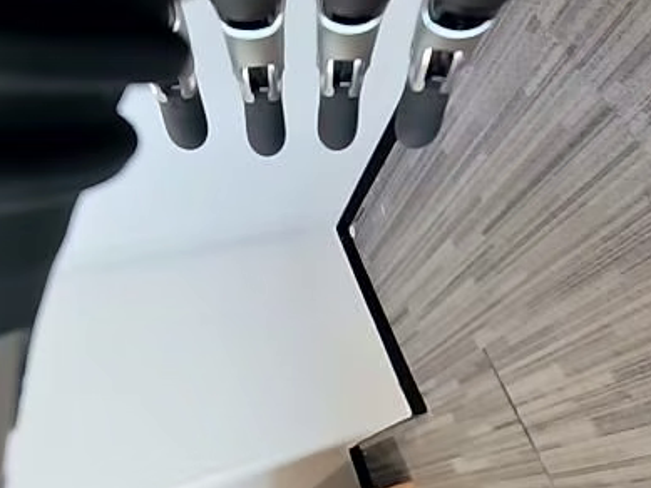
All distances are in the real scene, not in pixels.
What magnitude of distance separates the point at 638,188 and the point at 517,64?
0.899ft

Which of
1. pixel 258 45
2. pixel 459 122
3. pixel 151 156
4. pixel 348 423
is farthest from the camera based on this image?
pixel 348 423

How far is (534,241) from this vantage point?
936 millimetres

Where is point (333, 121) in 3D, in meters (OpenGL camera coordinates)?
(0.002, 0.040, -0.173)

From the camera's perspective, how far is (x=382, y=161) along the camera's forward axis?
124.9 centimetres

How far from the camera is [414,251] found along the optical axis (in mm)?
1211

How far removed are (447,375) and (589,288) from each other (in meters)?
0.413

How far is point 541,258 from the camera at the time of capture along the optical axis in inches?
36.69

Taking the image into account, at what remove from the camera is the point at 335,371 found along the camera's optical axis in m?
1.251

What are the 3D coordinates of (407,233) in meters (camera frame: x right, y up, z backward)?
(0.182, 0.025, -1.225)

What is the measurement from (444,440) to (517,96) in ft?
2.490

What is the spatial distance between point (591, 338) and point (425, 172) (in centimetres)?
44.1

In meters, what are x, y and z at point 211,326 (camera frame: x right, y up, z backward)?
(-0.262, -0.191, -1.193)

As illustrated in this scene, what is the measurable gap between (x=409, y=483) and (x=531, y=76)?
39.64 inches

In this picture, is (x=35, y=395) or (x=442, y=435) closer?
(x=35, y=395)

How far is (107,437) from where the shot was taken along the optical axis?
1038 millimetres

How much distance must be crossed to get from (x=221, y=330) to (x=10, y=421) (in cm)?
112.4

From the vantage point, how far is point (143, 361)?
1113 mm

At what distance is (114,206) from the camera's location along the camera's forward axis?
38.09 inches

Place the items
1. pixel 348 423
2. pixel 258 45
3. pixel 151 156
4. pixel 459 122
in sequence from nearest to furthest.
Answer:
1. pixel 258 45
2. pixel 151 156
3. pixel 459 122
4. pixel 348 423

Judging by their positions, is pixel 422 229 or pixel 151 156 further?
pixel 422 229

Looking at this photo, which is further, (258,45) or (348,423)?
(348,423)

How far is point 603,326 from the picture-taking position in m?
0.859
